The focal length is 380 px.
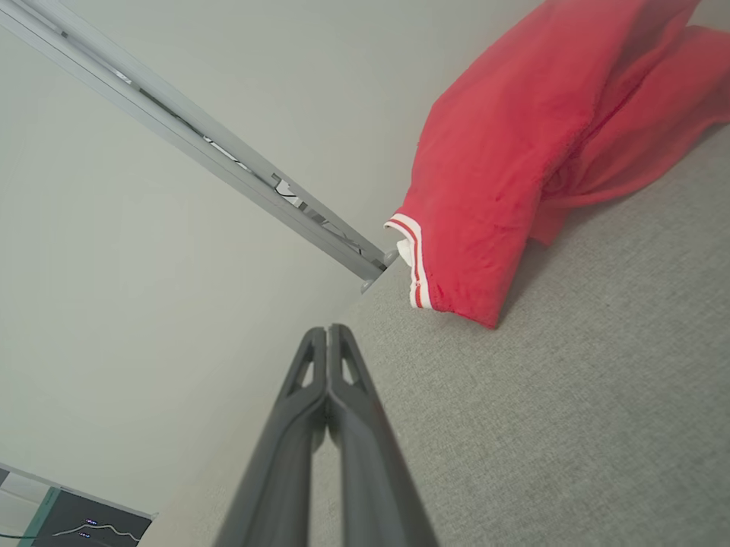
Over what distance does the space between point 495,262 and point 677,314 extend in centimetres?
8.4

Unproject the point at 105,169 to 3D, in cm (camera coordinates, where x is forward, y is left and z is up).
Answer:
(47.2, 35.3, 14.2)

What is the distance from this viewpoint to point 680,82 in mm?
195

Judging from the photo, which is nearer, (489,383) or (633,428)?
(633,428)

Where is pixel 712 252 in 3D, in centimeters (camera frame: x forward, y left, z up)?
(17.8, -15.3, 0.9)

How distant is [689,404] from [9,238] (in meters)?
0.730

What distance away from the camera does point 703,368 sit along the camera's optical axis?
158 millimetres

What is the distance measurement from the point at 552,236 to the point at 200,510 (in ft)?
1.814

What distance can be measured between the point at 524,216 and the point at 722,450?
12.9 cm

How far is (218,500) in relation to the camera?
465 millimetres

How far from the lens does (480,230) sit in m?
0.237

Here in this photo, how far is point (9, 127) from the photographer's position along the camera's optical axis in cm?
41.7

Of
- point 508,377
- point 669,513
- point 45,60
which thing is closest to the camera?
point 669,513

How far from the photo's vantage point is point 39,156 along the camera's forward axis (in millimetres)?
444

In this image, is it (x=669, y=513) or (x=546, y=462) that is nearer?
(x=669, y=513)

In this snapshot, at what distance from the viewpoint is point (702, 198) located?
0.640 ft

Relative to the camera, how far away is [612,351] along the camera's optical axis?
0.617ft

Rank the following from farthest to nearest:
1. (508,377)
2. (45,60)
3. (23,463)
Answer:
1. (23,463)
2. (45,60)
3. (508,377)

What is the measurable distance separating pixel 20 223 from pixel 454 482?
632 millimetres

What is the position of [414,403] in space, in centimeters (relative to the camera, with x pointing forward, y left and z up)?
(26.6, -3.4, -8.9)

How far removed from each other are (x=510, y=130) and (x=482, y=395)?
0.158m

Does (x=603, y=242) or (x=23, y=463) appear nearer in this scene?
(x=603, y=242)

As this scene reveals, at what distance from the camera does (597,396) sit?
18.2 centimetres
